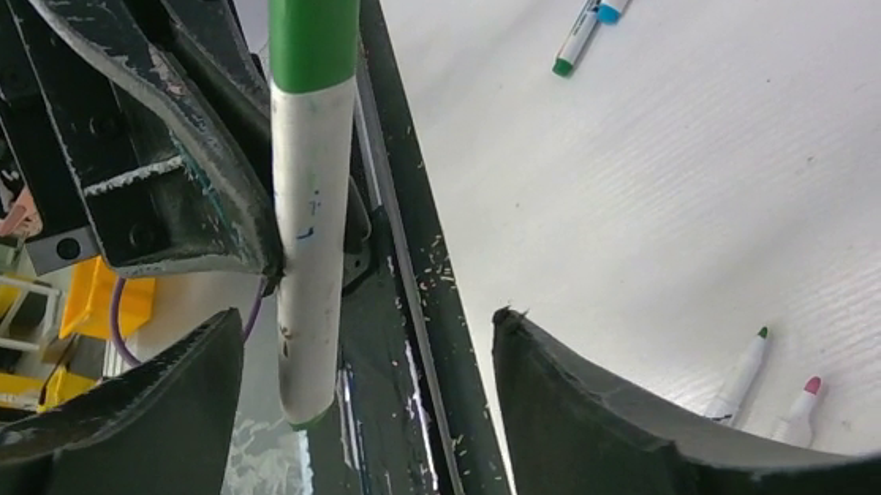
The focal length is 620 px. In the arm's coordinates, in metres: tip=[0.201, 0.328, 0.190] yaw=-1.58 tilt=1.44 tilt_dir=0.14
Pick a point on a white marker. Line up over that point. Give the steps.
White marker: pixel (731, 396)
Going straight down, the gripper lands at: (367, 318)
Gap right in the image ≈ 0.020 m
Gap up in the image ≈ 0.005 m (measured parallel to the ground, though from here the point appears below the landing spot)
Image right, in the arm's axes = (cos(yaw), sin(yaw)) = (cos(-1.58), sin(-1.58)) = (-0.009, -1.000)
Image up, in the arm's axes = (-sin(yaw), cos(yaw)) = (1.000, -0.009)
Move = gap right · image right + gap up · image up = 0.020 · (-0.009, -1.000) + 0.005 · (1.000, -0.009) = (0.005, -0.020) m
Goal = tip + move = (0.201, 0.328) + (0.005, -0.020) = (0.206, 0.308) m
Distance to move = √(0.005² + (-0.020)²) = 0.021 m
Lined up already (within 0.02 m)? 0.021 ≥ 0.02, so no
